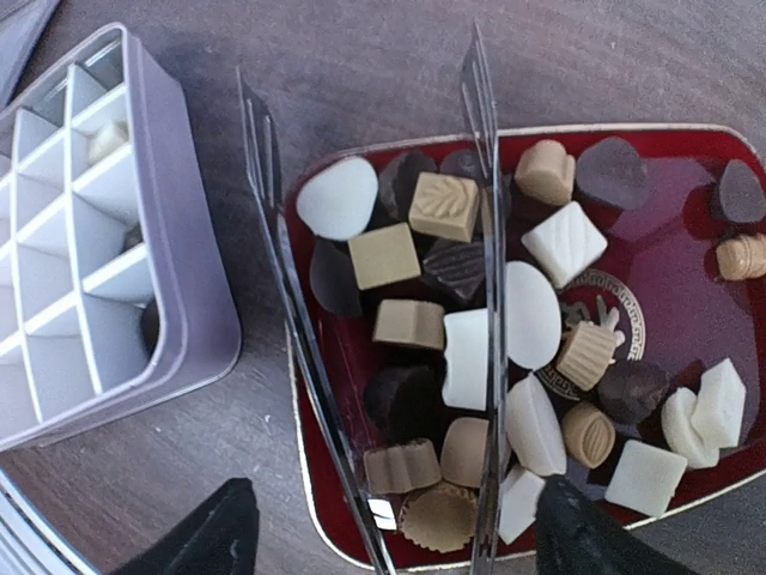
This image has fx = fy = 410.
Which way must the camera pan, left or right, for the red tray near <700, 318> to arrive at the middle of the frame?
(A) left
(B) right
B
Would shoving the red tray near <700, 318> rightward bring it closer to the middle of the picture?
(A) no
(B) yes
A
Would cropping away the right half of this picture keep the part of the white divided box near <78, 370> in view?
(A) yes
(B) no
A
